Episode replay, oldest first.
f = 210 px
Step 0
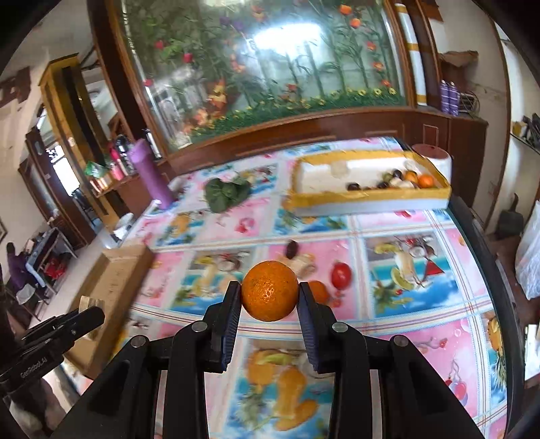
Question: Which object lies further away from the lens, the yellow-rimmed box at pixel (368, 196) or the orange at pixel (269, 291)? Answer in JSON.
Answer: {"answer": "yellow-rimmed box"}

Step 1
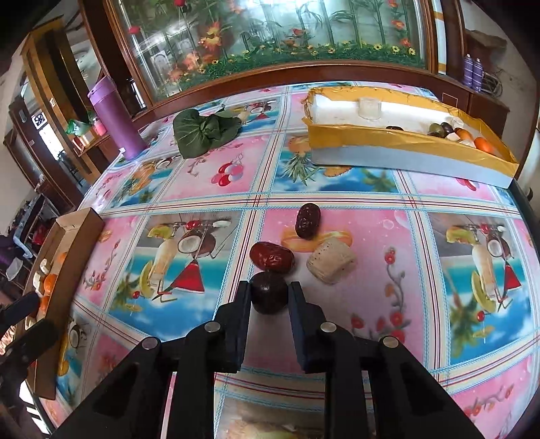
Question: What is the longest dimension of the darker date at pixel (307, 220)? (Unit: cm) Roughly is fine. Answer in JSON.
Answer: {"answer_cm": 3}

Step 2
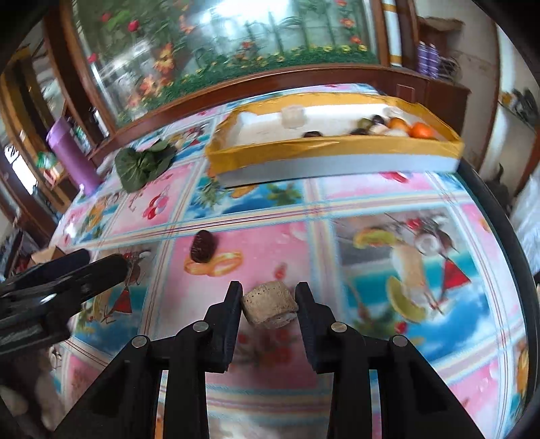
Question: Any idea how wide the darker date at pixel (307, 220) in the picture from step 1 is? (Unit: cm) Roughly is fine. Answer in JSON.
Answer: {"answer_cm": 2}

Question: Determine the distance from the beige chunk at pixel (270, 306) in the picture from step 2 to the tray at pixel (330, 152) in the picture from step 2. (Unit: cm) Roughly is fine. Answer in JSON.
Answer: {"answer_cm": 14}

